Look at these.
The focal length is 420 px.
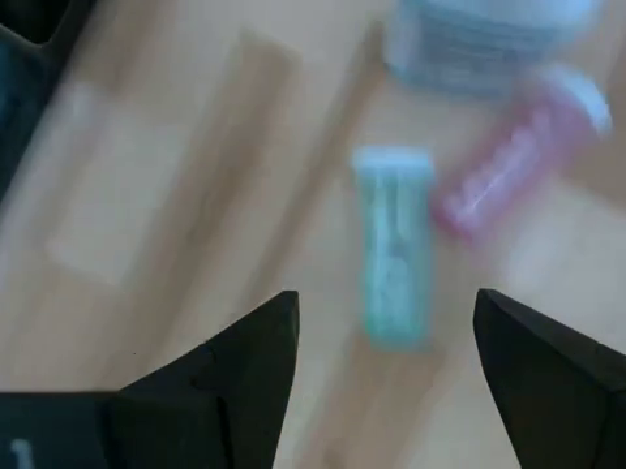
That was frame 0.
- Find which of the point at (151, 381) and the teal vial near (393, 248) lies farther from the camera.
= teal vial near (393, 248)
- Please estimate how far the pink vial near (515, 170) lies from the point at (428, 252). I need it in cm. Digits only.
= 4.4
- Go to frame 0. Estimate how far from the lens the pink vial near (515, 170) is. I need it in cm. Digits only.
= 14.9
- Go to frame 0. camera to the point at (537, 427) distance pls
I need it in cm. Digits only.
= 7.2
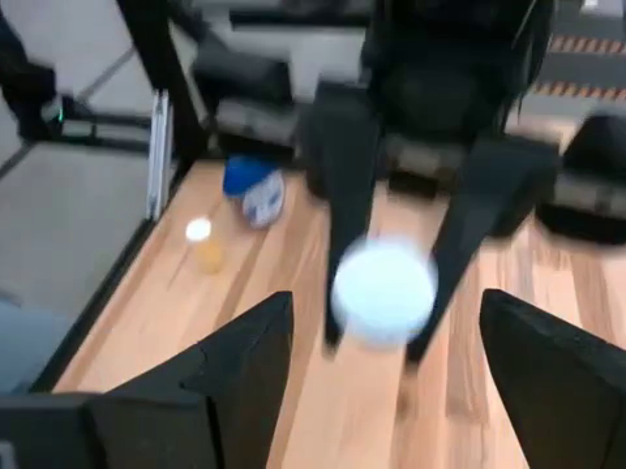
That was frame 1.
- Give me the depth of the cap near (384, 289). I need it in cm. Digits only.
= 10.6
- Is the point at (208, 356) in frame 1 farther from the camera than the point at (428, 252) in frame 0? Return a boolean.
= False
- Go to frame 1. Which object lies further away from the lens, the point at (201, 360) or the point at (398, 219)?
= point at (398, 219)
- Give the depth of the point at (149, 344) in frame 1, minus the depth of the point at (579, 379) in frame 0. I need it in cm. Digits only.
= 37.8
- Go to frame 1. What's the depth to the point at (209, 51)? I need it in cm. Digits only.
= 16.0
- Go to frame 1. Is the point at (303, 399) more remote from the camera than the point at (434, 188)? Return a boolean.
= True
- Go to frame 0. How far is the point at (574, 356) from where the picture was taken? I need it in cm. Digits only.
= 6.4
